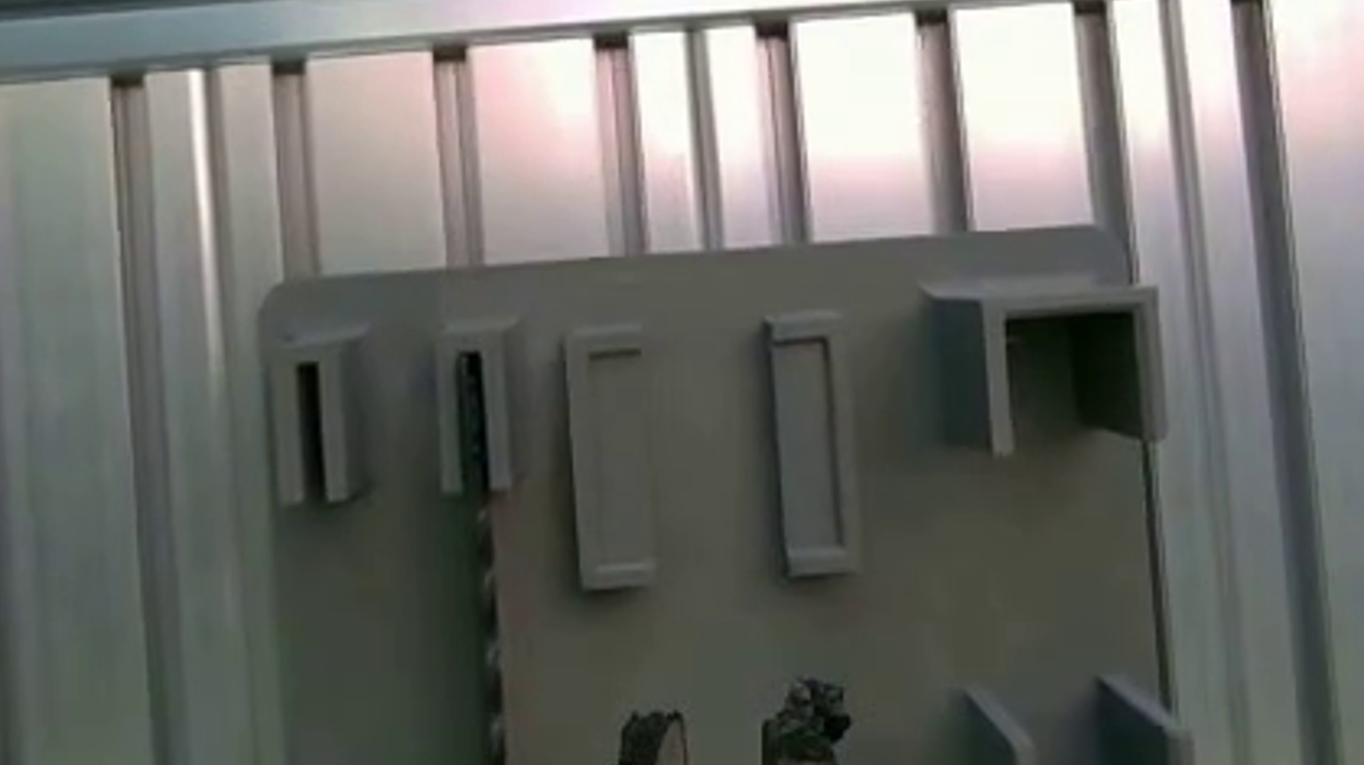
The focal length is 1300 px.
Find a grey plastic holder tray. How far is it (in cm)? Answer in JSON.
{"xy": [848, 463], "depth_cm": 29.5}
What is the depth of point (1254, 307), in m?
0.317
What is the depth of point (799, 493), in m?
0.297
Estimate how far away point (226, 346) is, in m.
0.312
